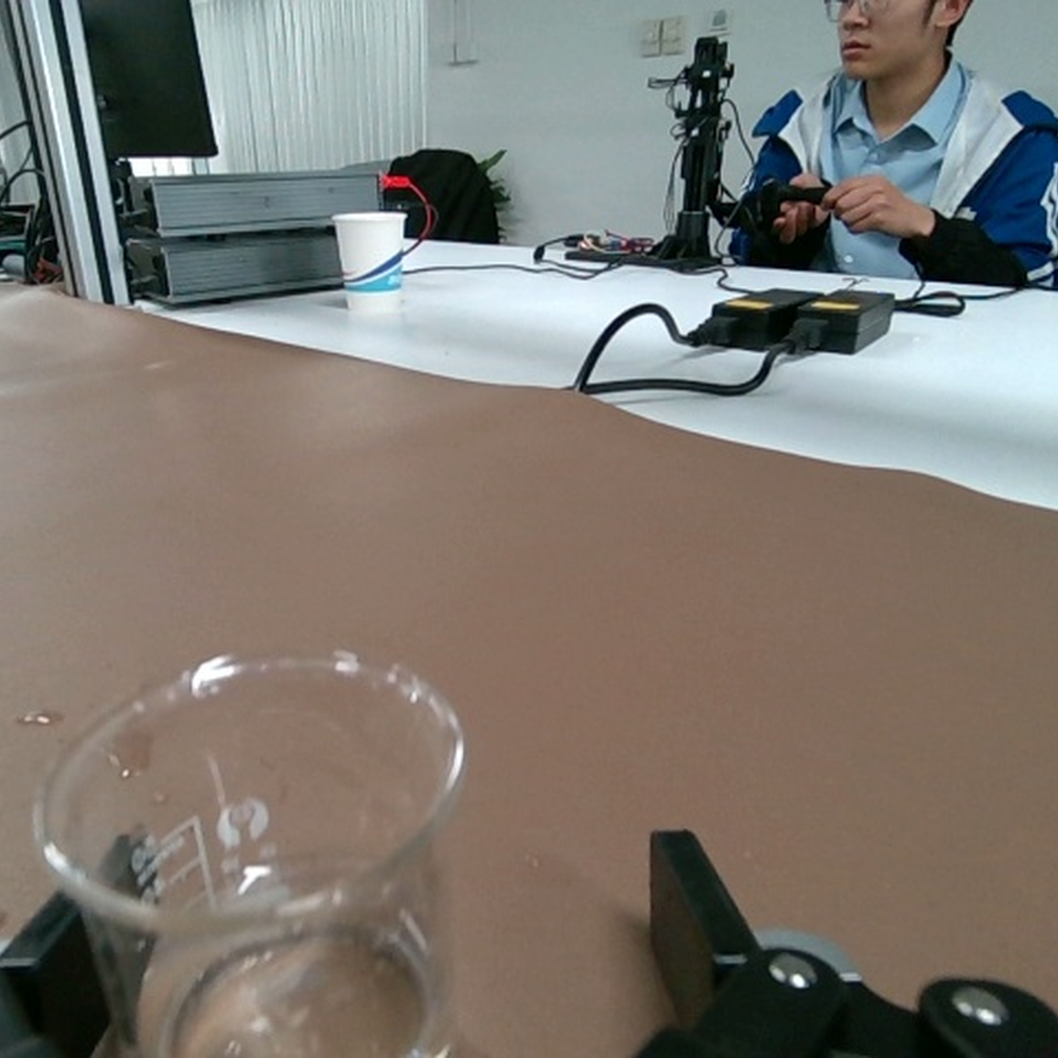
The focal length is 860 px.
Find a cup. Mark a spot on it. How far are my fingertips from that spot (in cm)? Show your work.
Where the fingertips would meet: pixel (402, 843), depth ≈ 16.4 cm
Cup: pixel (236, 827), depth ≈ 18.1 cm
Ahead = object depth - fingertip depth = 18.1 - 16.4 = 1.7 cm
Right of the fingertips ≈ -3.7 cm
Down from the fingertips ≈ 0.3 cm
Straight-line distance = sqrt(ahead^2 + right^2 + down^2) = sqrt(1.7^2 + (-3.7)^2 + 0.3^2) = 4.1 cm
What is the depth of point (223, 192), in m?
0.844
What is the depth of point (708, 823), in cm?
17.8
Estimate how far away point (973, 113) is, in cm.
111.3
